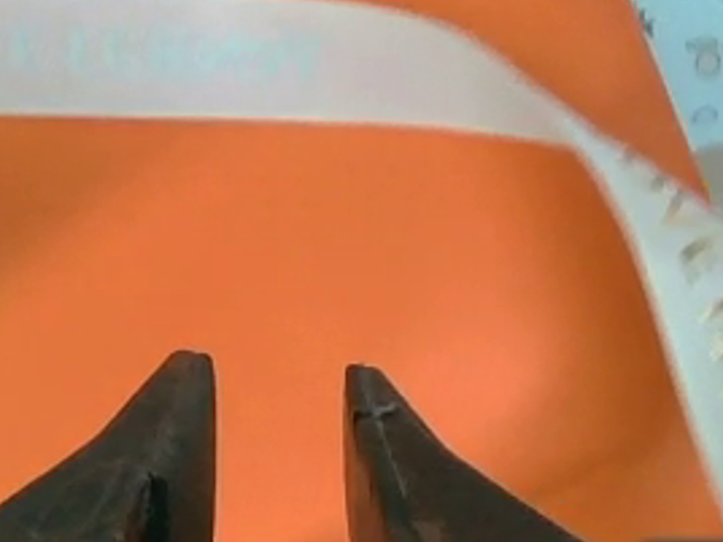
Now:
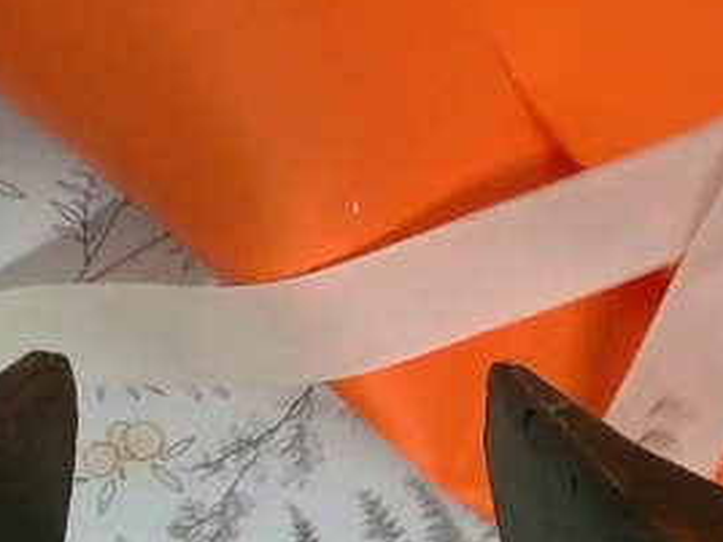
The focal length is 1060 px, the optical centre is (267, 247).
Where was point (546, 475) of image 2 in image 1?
on the gripper
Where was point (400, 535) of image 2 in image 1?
out of view
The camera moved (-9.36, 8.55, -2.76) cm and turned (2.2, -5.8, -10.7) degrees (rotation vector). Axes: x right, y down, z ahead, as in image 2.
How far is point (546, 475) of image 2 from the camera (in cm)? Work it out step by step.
In image 1: it moves with the camera, so can't triangulate
Estimated depth ~ 11.3 cm
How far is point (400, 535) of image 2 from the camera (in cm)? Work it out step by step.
In image 1: out of view, so can't triangulate
Estimated depth ~ 26.3 cm
